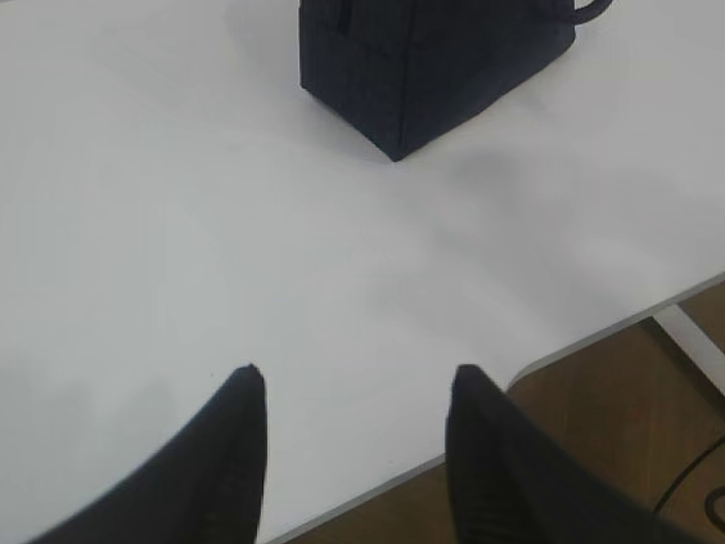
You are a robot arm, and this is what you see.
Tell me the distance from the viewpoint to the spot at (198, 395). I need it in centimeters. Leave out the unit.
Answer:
30.3
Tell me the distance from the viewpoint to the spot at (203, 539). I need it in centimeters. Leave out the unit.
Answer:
7.5
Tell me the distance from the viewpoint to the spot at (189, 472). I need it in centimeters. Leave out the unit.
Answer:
8.2
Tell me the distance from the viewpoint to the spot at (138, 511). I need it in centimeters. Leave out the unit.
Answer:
7.4
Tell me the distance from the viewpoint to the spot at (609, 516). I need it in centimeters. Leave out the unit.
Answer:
7.4
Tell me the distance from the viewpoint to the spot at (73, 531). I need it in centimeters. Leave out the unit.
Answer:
6.9
